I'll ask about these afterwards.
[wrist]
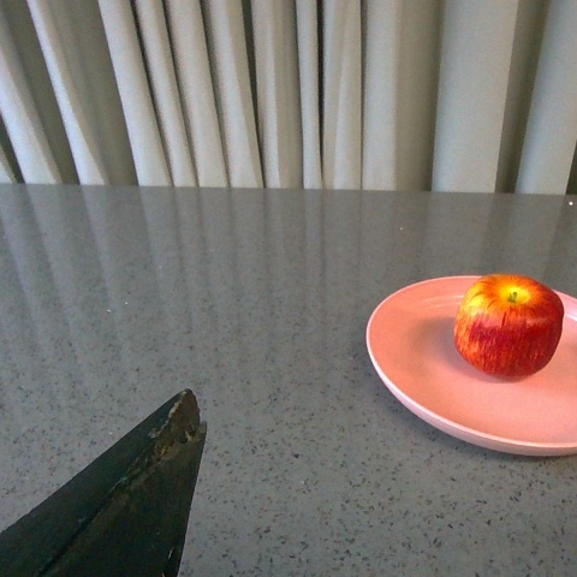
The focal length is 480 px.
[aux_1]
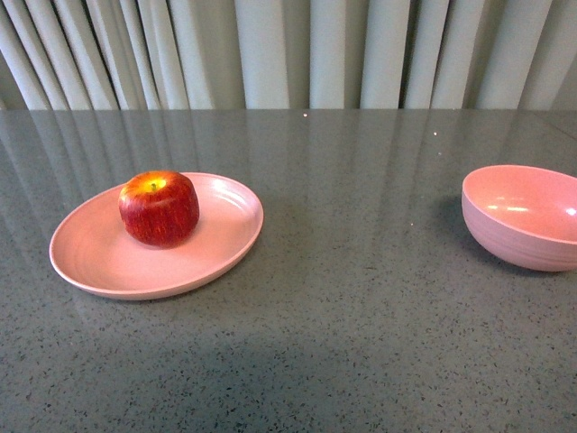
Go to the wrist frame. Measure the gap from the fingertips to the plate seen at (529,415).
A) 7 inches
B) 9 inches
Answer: B) 9 inches
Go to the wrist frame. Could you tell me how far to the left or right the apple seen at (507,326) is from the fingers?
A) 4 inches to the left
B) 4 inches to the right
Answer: B) 4 inches to the right
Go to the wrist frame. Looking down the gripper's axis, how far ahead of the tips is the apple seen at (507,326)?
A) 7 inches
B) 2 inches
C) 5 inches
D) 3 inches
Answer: A) 7 inches
